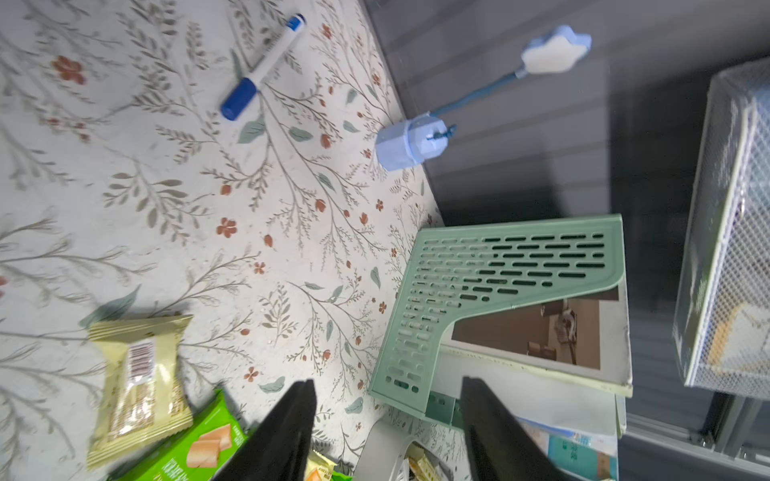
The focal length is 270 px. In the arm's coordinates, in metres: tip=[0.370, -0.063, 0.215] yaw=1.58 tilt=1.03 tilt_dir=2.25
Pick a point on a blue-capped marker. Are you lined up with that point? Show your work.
Blue-capped marker: pixel (262, 66)
Spot straight below the gripper: (188, 323)
Error right in the image ≈ 0.040 m
Error up in the image ≈ 0.218 m
Image right, in the arm's axes = (cos(yaw), sin(yaw)) = (cos(1.58), sin(1.58)) = (-0.009, 1.000)
Image up, in the arm's axes = (-sin(yaw), cos(yaw)) = (-1.000, -0.009)
Move = error right × image right + error up × image up = 0.040 × (-0.009, 1.000) + 0.218 × (-1.000, -0.009) = (-0.218, 0.038) m
Goal = tip + move = (0.370, -0.063) + (-0.218, 0.038) = (0.152, -0.025) m
Distance to move = √((-0.218)² + 0.038²) = 0.221 m
Lined up (within 0.02 m)? 0.221 ≥ 0.02, so no
